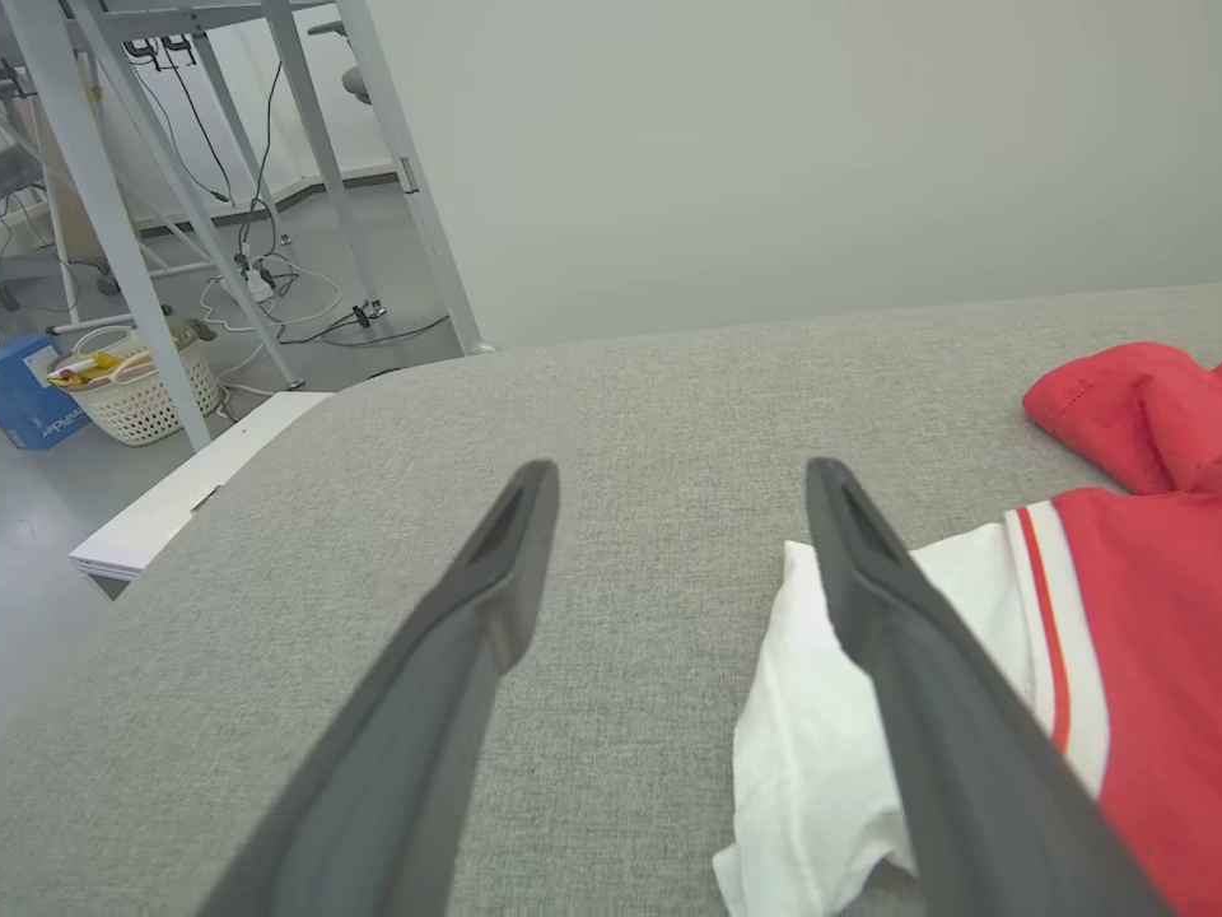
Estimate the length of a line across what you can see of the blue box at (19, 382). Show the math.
Real size ≈ 21.9 cm
Edge pixels: (2, 344), (50, 447)
Size in pixels = √((50 − 2)² + (447 − 344)²) = 114 px
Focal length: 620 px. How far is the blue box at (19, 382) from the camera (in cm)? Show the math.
Distance = focal length × real size ÷ size in pixels = 620 × 21.9 ÷ 114 = 119.1 cm
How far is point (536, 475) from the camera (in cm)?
9.9
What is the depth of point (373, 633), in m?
0.247
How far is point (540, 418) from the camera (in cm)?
35.5
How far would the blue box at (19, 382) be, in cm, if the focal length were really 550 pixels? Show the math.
Distance = focal length × real size ÷ size in pixels = 550 × 21.9 ÷ 114 = 105.7 cm
